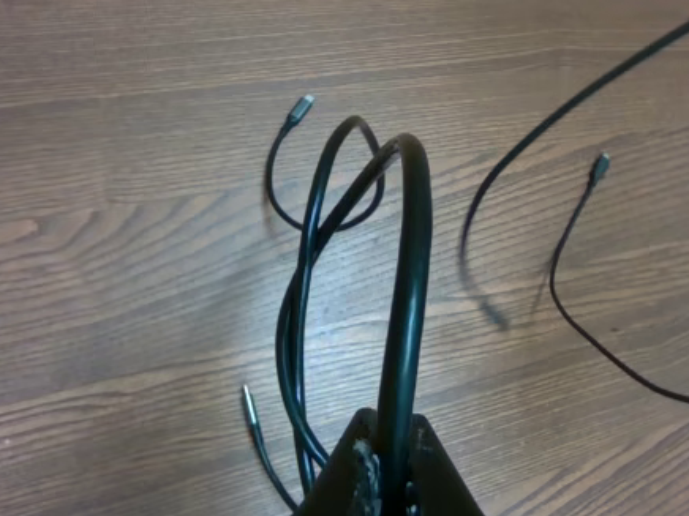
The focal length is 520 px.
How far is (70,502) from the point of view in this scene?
0.354m

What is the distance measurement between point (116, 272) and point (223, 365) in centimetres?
10.3

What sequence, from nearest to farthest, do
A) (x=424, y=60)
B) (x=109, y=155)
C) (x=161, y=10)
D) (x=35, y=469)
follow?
(x=35, y=469)
(x=109, y=155)
(x=161, y=10)
(x=424, y=60)

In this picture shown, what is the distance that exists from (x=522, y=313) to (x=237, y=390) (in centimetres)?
24.4

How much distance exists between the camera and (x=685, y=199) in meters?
0.500

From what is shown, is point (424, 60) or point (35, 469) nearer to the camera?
point (35, 469)

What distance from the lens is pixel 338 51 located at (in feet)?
1.526

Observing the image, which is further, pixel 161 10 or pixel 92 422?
pixel 161 10

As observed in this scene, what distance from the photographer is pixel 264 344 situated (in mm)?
396

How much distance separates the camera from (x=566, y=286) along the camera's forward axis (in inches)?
17.80

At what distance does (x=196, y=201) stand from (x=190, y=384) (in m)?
0.138

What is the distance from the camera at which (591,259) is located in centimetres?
46.3

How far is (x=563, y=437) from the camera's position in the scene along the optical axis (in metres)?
0.420

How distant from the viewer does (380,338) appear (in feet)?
1.351

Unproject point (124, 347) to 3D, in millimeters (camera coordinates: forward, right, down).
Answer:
(379, -154, 63)

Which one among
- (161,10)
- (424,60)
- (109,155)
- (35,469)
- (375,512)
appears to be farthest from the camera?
(424,60)

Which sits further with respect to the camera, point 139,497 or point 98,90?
point 98,90

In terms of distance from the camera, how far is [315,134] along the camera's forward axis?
442 millimetres

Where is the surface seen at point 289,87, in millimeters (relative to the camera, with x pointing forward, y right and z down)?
(448, -46, -147)

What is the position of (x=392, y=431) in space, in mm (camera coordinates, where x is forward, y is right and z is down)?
(79, 8, 27)

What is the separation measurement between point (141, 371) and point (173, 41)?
267mm

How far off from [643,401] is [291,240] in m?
0.346

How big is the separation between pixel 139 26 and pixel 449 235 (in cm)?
31.0
